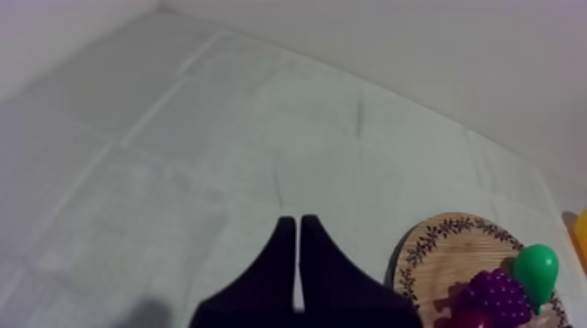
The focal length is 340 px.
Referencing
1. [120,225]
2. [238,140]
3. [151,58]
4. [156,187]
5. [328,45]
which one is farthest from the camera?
[328,45]

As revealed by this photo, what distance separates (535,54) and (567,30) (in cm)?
9.4

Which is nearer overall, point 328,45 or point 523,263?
point 523,263

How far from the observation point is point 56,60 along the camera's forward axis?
1.451 ft

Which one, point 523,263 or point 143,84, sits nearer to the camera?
point 523,263

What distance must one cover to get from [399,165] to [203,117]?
0.963ft

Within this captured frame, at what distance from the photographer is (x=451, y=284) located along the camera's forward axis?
344mm

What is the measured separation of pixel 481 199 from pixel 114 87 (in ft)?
1.980

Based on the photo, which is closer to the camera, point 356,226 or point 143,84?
point 356,226

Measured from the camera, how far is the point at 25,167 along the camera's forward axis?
0.307 meters

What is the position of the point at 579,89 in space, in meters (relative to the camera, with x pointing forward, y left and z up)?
(0.520, -0.618, 0.168)

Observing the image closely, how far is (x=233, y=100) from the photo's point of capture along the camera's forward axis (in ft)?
1.621

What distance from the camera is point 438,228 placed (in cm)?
40.5

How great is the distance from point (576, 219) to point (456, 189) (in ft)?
1.267

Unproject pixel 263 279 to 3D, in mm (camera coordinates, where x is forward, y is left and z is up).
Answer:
(81, 7, -28)

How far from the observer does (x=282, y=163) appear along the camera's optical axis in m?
0.426

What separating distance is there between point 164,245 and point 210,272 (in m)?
0.052

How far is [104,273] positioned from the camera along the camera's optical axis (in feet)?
0.852

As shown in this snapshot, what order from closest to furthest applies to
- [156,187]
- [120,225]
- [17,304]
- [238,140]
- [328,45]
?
[17,304] → [120,225] → [156,187] → [238,140] → [328,45]

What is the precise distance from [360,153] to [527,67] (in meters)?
0.420

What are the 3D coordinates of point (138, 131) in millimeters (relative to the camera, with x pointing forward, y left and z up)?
(399, 198, 46)

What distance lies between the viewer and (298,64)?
630mm

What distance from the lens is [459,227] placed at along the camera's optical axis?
419 mm
